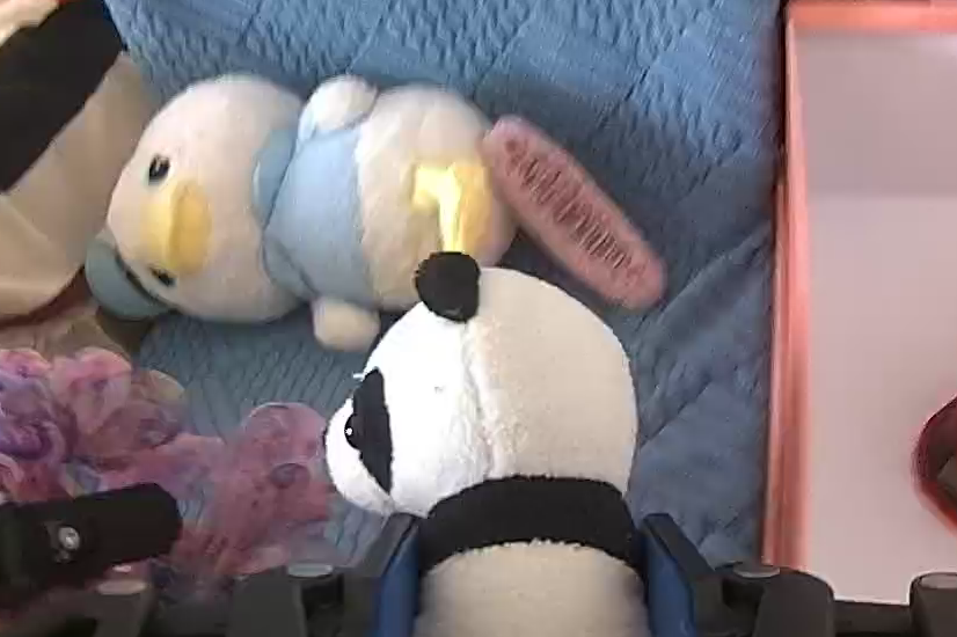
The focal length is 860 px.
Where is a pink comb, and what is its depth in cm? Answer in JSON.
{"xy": [578, 225], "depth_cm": 40.0}
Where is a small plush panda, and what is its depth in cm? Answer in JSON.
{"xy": [488, 418], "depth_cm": 13.2}
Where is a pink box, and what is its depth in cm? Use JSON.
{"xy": [951, 136], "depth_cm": 37.6}
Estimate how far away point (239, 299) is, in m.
0.410
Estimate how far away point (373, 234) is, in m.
0.381
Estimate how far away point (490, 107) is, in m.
0.404
